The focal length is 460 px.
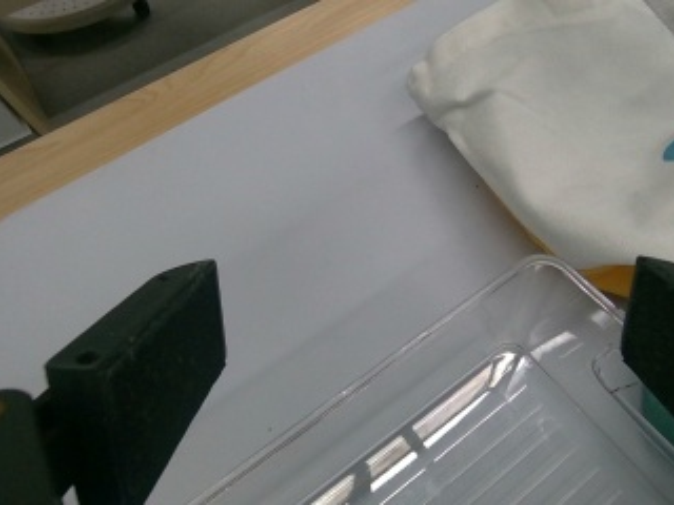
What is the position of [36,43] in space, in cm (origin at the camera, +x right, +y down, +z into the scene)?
(-100.3, -70.4, 161.4)

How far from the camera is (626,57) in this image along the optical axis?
0.223 m

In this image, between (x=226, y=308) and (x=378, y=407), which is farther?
(x=226, y=308)

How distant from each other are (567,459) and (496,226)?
0.118 m

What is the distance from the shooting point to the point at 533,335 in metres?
0.206

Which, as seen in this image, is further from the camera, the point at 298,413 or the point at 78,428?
the point at 298,413

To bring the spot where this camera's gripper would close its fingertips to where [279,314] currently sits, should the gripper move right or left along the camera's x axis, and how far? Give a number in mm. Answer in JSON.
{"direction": "left", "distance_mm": 48}

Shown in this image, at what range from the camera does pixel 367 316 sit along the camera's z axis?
22.6cm

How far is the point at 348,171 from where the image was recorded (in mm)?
279

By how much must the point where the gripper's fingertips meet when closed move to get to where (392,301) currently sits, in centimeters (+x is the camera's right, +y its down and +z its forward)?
(0.9, 1.7, 11.6)

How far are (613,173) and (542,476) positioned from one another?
0.131 m

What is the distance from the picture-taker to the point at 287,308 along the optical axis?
0.775 ft

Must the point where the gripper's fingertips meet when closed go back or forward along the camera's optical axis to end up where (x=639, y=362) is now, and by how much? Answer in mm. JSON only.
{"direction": "back", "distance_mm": 24}

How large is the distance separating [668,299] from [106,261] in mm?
273

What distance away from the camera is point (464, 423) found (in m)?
0.190

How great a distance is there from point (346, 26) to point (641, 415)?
365 millimetres

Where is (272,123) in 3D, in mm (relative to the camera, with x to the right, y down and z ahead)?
(-43, -88, 314)

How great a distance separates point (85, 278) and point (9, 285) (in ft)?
0.150

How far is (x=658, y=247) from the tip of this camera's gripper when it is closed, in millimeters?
109

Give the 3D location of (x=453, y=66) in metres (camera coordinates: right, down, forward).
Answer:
(0.063, -0.100, 0.241)

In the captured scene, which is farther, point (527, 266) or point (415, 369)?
point (415, 369)

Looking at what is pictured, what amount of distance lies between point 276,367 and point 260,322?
1.02 inches

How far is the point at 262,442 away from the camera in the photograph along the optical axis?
0.202 metres

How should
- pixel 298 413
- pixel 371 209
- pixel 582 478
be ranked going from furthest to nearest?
pixel 371 209
pixel 298 413
pixel 582 478

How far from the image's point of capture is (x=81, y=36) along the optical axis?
159.7cm

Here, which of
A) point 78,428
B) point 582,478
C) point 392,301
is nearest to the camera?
point 78,428

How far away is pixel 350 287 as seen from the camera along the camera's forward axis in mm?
236
